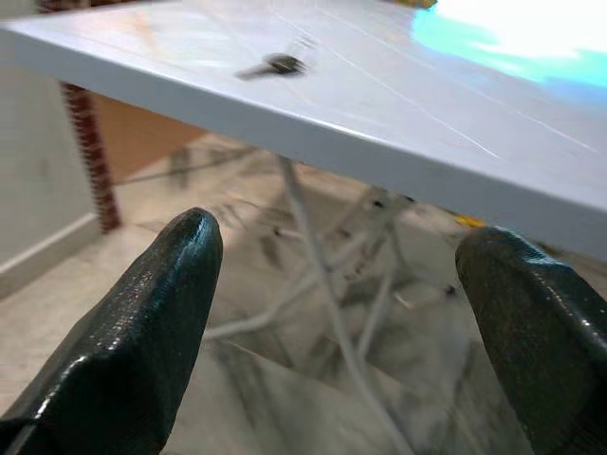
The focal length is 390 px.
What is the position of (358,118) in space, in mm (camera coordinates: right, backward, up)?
(44, -303, 85)

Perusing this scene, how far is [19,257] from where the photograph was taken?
3.167ft

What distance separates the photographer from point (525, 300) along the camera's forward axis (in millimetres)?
72

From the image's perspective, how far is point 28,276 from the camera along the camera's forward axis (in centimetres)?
99.9

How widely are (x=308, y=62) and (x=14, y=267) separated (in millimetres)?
961

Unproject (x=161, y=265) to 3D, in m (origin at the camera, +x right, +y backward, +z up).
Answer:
(-0.027, -0.071, -0.008)

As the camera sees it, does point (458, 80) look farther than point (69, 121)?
No

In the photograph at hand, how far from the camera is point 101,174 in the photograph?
3.544 ft

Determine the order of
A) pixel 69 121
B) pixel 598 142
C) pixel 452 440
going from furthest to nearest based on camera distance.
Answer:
pixel 69 121 → pixel 452 440 → pixel 598 142

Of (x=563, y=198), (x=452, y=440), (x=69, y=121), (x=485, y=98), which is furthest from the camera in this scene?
(x=69, y=121)

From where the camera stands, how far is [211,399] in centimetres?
84.0

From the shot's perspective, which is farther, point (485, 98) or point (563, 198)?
point (485, 98)

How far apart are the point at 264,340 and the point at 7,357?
1.896ft

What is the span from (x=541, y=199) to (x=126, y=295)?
27.4cm

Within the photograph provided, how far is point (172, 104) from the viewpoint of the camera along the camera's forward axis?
0.356 meters

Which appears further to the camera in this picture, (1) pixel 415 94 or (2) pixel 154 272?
(1) pixel 415 94

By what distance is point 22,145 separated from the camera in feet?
2.903

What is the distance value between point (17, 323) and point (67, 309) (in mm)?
108

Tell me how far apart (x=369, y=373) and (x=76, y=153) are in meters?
0.940

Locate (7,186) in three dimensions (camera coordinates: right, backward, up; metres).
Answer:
(-0.691, -0.884, 0.090)

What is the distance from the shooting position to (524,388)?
7.4 cm

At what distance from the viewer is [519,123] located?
0.331 metres

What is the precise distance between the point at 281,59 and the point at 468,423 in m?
0.847
